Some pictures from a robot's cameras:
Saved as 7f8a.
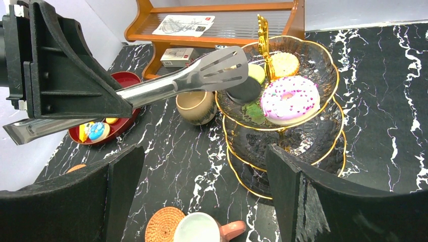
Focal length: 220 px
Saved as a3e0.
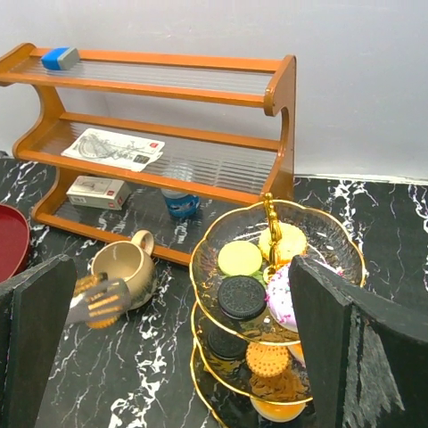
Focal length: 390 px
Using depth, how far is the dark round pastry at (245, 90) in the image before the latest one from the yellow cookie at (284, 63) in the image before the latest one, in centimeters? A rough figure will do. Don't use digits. Seven centimetres
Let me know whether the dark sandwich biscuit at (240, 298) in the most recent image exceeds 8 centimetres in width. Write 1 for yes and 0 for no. 0
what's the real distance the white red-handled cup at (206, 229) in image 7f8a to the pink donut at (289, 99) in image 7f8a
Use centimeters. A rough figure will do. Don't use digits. Twenty-five centimetres
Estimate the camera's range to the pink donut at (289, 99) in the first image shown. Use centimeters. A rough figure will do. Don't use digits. Twenty-five centimetres
